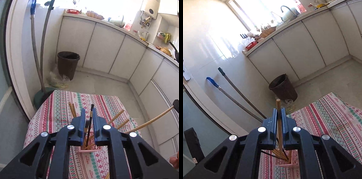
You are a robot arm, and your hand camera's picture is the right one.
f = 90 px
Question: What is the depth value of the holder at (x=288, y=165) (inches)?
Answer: 9.3

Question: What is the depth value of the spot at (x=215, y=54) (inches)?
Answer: 27.4

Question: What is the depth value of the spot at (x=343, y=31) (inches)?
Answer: 26.2

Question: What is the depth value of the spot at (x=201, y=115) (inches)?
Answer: 14.0

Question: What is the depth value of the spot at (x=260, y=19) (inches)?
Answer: 52.6

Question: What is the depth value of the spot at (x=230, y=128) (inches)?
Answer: 17.6

